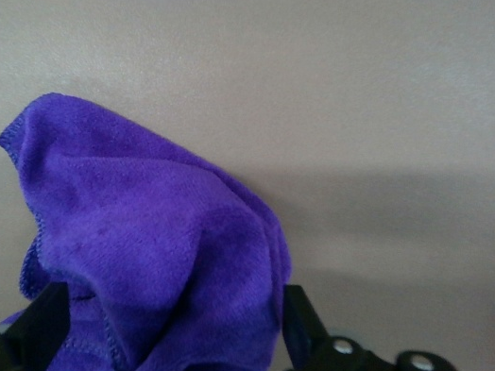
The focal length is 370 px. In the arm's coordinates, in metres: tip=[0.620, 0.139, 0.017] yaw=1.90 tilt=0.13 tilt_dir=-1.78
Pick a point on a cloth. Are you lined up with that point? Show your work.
Cloth: pixel (170, 256)
Going straight down, the gripper lands at: (179, 292)
Error right in the image: about 0.001 m
Error up in the image: about 0.024 m
Image right, in the arm's axes = (cos(yaw), sin(yaw)) = (cos(1.90), sin(1.90)) = (-0.323, 0.946)
Image up, in the arm's axes = (-sin(yaw), cos(yaw)) = (-0.946, -0.323)
Move = error right * image right + error up * image up = 0.001 * (-0.323, 0.946) + 0.024 * (-0.946, -0.323) = (-0.023, -0.007) m
Goal = tip + move = (0.620, 0.139) + (-0.023, -0.007) = (0.597, 0.132) m
Distance to move = sqrt((-0.023)^2 + (-0.007)^2) = 0.024 m
Lined up (within 0.02 m)? 0.024 >= 0.02, so no
